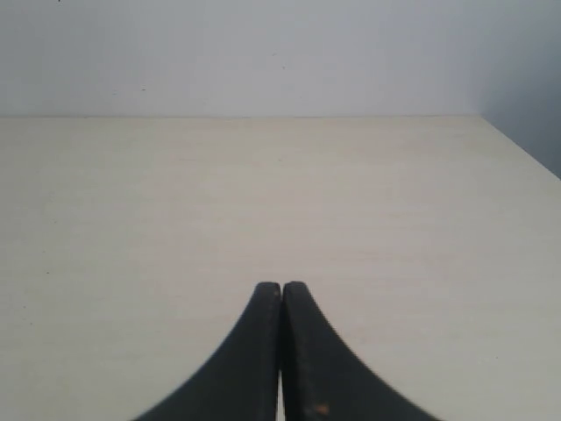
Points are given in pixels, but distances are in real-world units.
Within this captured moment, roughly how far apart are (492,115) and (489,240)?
345mm

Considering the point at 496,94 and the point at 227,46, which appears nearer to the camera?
the point at 227,46

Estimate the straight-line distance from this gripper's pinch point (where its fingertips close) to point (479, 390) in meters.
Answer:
0.249

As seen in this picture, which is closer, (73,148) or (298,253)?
(298,253)

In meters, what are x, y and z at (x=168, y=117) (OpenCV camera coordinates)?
(-0.168, -0.116, 0.658)

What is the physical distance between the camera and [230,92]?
2.108 feet

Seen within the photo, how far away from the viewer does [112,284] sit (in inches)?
14.34

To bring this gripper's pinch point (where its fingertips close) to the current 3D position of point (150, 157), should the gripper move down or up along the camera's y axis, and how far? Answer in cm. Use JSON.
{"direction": "up", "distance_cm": 7.7}

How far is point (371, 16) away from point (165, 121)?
12.88 inches

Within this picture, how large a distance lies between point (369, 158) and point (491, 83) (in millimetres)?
258

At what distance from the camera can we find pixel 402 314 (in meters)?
0.352

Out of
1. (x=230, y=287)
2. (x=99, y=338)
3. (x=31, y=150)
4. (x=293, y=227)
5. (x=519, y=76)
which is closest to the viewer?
(x=99, y=338)

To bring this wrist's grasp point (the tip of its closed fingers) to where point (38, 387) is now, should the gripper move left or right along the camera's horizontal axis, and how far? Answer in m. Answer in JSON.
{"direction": "left", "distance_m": 0.157}

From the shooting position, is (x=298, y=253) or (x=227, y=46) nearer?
(x=298, y=253)

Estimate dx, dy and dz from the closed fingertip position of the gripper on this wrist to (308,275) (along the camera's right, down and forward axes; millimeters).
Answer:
(26, 41, 262)

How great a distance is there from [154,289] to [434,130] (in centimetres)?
48.5

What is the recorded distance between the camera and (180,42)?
0.595m

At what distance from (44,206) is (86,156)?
0.110 meters

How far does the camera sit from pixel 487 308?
363 mm

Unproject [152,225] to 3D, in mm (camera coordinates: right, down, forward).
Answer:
(-126, 33, 433)

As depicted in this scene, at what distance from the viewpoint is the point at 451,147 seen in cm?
61.2

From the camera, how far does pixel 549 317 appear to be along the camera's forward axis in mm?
359

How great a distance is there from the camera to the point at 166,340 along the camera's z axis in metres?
0.321

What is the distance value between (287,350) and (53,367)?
27.0 centimetres

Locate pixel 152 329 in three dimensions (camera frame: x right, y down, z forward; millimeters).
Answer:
(-96, 103, 329)

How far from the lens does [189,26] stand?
58.2 cm

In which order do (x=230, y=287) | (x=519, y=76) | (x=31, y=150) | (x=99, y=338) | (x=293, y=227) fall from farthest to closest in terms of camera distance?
(x=519, y=76) → (x=31, y=150) → (x=293, y=227) → (x=230, y=287) → (x=99, y=338)
